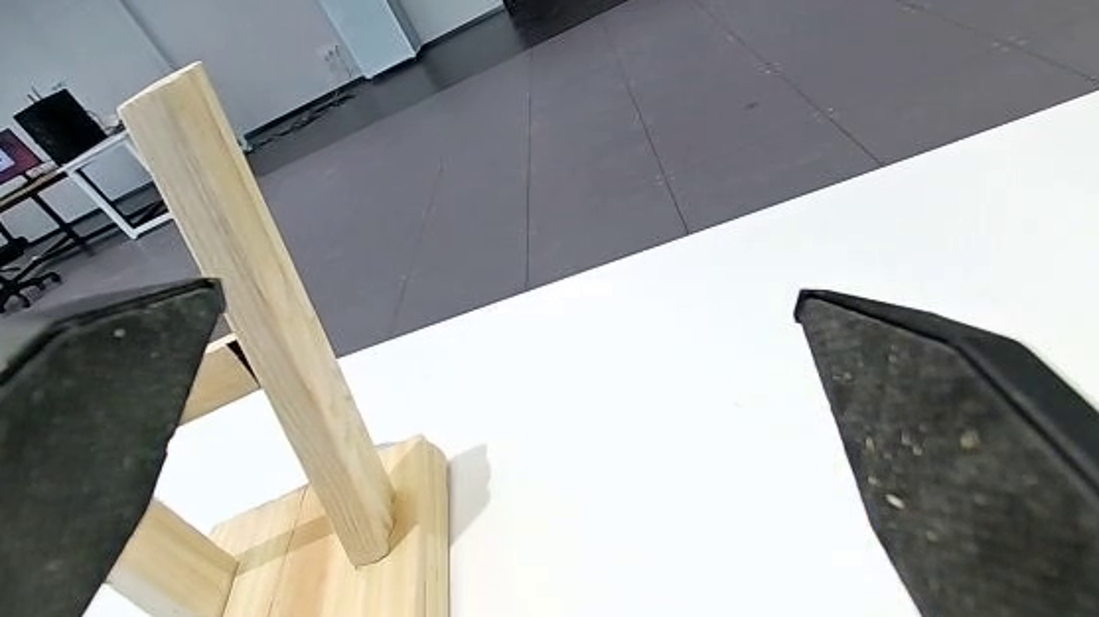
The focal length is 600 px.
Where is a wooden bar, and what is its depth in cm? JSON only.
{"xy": [176, 121], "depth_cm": 20.4}
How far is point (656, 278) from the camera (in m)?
0.37
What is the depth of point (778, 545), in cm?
22.3
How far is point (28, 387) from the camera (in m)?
0.06
